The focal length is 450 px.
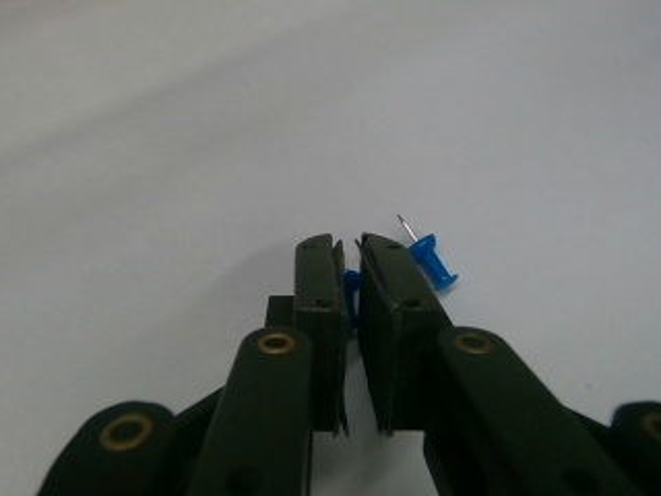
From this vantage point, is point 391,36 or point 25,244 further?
point 391,36

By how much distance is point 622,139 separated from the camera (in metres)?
0.151

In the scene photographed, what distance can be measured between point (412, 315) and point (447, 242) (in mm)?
56

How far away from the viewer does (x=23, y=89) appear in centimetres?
13.9

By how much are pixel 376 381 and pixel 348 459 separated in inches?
1.03

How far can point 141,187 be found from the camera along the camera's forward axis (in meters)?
0.125

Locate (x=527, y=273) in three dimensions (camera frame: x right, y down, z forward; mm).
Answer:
(52, 7, 123)

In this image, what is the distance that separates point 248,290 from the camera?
11.3cm

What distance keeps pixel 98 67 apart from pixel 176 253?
80mm

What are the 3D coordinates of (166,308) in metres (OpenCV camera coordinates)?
(-0.041, 0.015, 0.108)

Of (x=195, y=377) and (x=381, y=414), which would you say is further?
(x=195, y=377)

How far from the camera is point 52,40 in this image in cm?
15.1

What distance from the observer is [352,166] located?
13.6 centimetres

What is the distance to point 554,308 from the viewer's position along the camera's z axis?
11.9 centimetres

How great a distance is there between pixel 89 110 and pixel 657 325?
0.173 metres

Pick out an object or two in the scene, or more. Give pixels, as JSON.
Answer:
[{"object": "small blue pushpin", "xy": [352, 292]}]

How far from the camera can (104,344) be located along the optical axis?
10.3 centimetres

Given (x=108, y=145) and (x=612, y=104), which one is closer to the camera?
(x=108, y=145)
